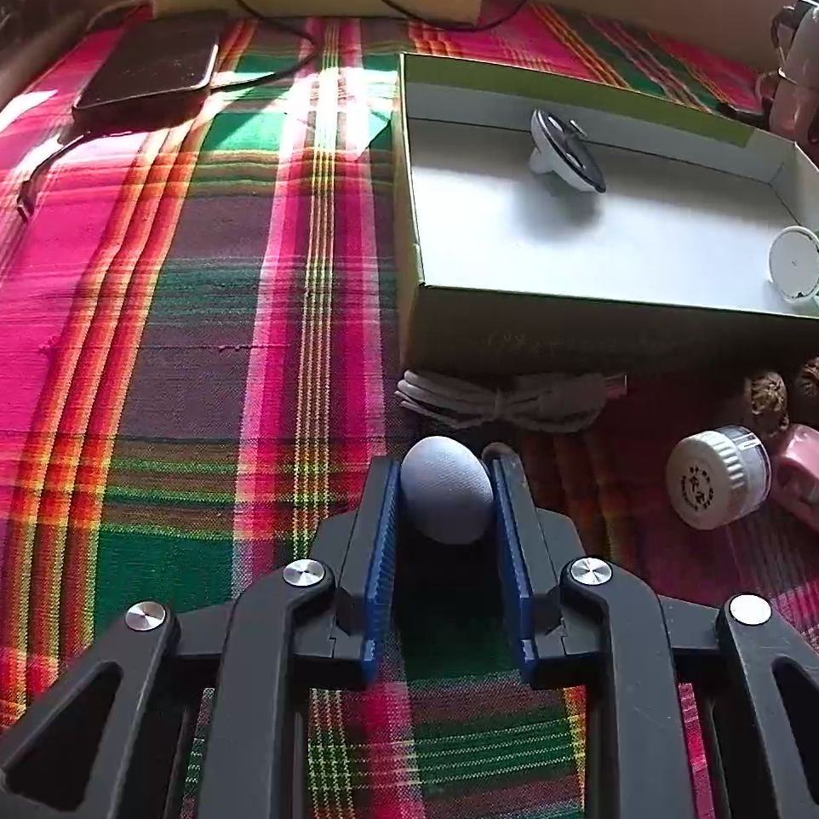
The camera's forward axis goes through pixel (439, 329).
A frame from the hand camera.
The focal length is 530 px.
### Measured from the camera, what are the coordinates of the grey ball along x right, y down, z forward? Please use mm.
[0, 31, 107]

